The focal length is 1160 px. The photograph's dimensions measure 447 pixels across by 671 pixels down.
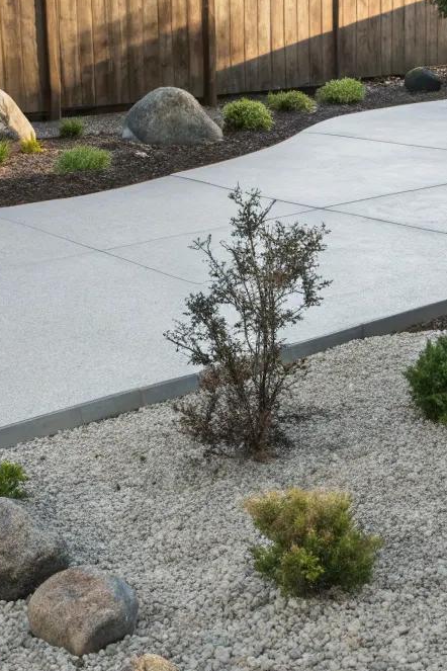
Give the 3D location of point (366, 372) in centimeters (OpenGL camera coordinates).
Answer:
(64, -17, -514)

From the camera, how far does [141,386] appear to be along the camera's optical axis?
496cm

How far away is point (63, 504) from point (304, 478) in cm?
83

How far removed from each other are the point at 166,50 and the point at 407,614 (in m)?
11.7

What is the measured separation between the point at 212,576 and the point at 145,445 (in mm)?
1056

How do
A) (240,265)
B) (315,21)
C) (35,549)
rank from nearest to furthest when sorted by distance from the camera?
(35,549) < (240,265) < (315,21)

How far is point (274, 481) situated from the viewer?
4110mm

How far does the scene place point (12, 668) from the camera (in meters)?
3.12

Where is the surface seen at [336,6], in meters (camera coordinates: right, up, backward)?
(1.56, 4.57, -15.78)

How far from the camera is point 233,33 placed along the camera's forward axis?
1475 cm

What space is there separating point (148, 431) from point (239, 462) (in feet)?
1.59

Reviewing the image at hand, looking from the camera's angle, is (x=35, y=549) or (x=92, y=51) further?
(x=92, y=51)

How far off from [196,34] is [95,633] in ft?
39.6

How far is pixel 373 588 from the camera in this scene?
3.39 meters

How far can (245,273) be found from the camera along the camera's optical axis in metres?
4.34

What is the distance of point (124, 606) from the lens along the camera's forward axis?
10.6 feet

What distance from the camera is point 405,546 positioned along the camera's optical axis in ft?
11.9

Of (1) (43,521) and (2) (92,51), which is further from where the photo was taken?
(2) (92,51)

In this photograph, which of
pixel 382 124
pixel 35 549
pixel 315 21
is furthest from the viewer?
pixel 315 21

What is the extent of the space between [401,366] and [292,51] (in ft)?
36.0

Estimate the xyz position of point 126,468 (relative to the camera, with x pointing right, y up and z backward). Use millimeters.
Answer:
(-344, -475, -4299)

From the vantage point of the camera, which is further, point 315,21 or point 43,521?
point 315,21

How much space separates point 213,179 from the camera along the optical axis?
382 inches
